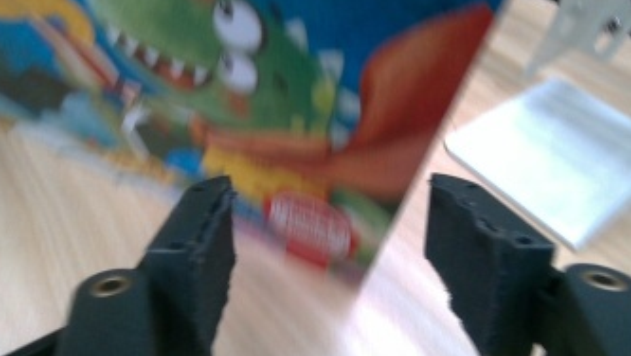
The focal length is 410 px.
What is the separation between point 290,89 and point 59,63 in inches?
3.82

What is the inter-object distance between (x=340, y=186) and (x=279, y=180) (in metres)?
0.02

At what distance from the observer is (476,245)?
7.6 cm

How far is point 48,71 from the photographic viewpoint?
154 mm

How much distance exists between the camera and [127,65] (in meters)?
0.13

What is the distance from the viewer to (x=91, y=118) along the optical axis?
167 millimetres

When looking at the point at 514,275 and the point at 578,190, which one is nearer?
the point at 514,275

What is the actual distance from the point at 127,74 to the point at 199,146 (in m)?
0.04

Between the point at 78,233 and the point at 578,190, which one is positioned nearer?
the point at 78,233

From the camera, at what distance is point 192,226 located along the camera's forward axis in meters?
0.07

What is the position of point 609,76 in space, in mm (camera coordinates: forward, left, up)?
(319, -221, 77)

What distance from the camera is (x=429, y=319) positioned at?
16.5 cm

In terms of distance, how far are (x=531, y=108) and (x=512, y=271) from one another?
235 mm

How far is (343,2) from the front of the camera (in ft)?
0.29

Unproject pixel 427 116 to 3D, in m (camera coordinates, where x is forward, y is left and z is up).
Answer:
(0.102, -0.027, 0.015)

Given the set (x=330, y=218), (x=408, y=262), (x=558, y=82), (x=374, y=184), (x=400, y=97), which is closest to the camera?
(x=400, y=97)

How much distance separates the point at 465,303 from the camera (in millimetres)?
82
